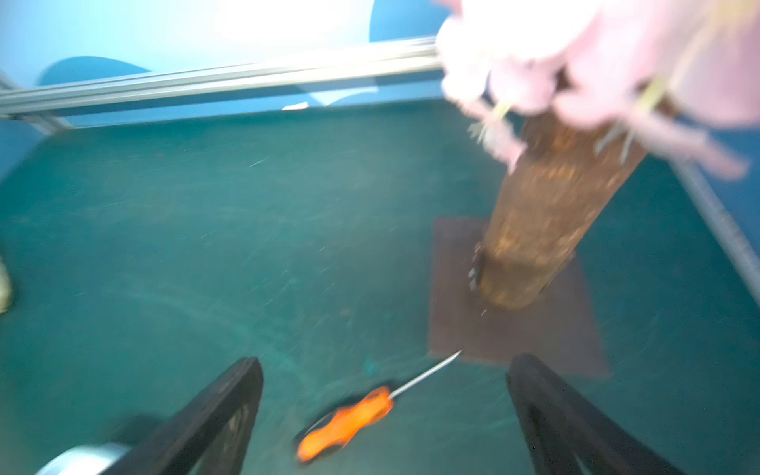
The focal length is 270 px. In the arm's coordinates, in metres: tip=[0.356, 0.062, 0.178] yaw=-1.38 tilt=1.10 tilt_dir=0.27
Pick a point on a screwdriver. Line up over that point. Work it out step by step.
Screwdriver: at (331, 432)
Going straight down, the gripper lands at: (418, 409)
Offset right in the picture ≈ -0.071 m
Offset up in the picture ≈ -0.016 m
Picture right, in the arm's axes = (cos(yaw), sin(yaw)) = (cos(-1.38), sin(-1.38)) = (0.190, -0.982)
Picture up, in the arm's axes = (-sin(yaw), cos(yaw)) = (0.982, 0.190)
Move = offset right × picture right + offset up × picture up = -0.071 × (0.190, -0.982) + (-0.016) × (0.982, 0.190) = (-0.029, 0.067) m
New position = tip + move = (0.356, 0.062) + (-0.029, 0.067) = (0.327, 0.129) m
Distance to move = √((-0.029)² + 0.067²) = 0.073 m
Lined up already (within 0.02 m)? 0.073 ≥ 0.02, so no
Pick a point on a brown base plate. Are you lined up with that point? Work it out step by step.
Brown base plate: at (550, 329)
Going straight down, the gripper lands at: (418, 409)
Offset right in the picture ≈ 0.126 m
Offset up in the picture ≈ 0.058 m
Picture right, in the arm's axes = (cos(yaw), sin(yaw)) = (cos(-1.38), sin(-1.38)) = (0.190, -0.982)
Picture up, in the arm's axes = (-sin(yaw), cos(yaw)) = (0.982, 0.190)
Move = offset right × picture right + offset up × picture up = 0.126 × (0.190, -0.982) + 0.058 × (0.982, 0.190) = (0.081, -0.113) m
New position = tip + move = (0.356, 0.062) + (0.081, -0.113) = (0.437, -0.051) m
Distance to move = √(0.081² + (-0.113)²) = 0.139 m
Lined up (within 0.02 m)? 0.139 ≥ 0.02, so no
